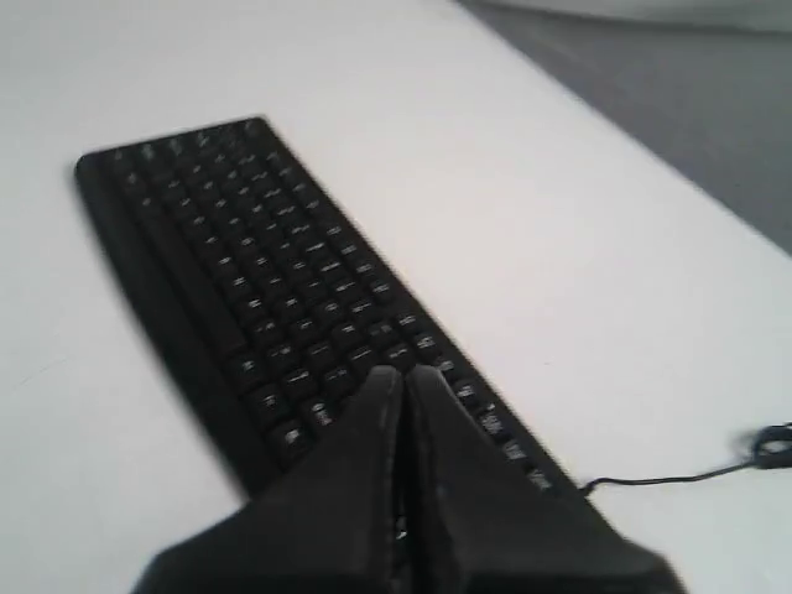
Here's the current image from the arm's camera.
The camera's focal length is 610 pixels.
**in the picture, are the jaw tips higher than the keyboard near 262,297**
No.

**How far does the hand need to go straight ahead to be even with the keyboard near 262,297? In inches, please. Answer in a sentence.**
In the gripper's forward direction, the gap from the tips to the keyboard near 262,297 measures 9.2 in.

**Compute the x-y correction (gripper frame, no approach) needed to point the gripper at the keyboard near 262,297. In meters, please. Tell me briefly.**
You'd move 0.077 m left and 0.067 m down.

